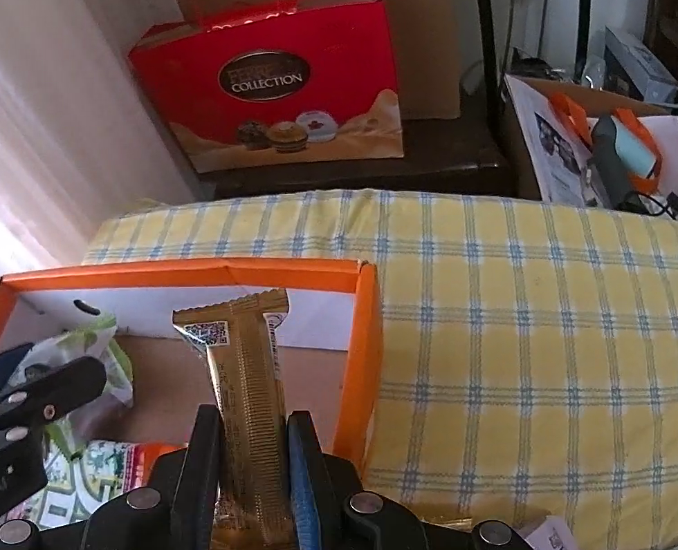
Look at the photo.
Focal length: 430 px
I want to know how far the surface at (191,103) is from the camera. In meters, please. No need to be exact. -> 0.52 m.
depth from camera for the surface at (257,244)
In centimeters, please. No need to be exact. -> 29 cm.
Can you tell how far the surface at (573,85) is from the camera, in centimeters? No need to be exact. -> 55 cm.
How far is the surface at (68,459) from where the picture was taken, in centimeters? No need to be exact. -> 19 cm.
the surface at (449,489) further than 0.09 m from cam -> Yes.
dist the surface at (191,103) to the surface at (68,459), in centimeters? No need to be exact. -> 47 cm.
